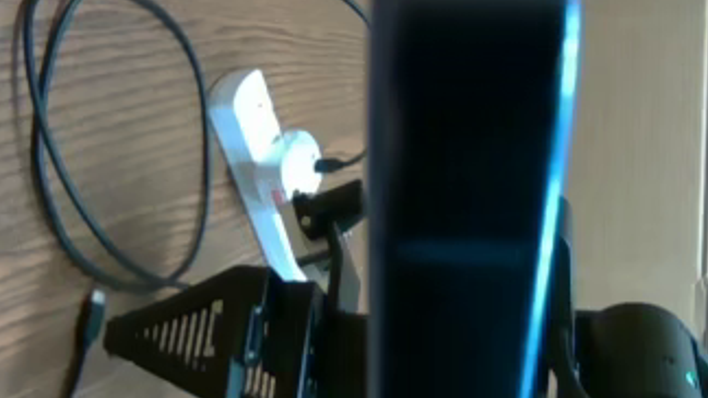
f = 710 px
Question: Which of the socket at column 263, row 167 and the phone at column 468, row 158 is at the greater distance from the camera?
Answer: Looks like the socket.

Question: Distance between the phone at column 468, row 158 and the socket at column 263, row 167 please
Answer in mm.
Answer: approx 520 mm

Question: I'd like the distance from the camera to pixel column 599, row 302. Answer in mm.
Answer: Approximately 986 mm.

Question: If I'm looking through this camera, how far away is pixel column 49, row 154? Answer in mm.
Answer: 379 mm or so.

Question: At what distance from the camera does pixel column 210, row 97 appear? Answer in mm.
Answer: Maybe 544 mm.

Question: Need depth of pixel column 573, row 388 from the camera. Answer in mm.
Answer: Somewhere near 312 mm.

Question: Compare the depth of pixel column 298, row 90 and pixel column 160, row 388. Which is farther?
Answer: It's pixel column 298, row 90.

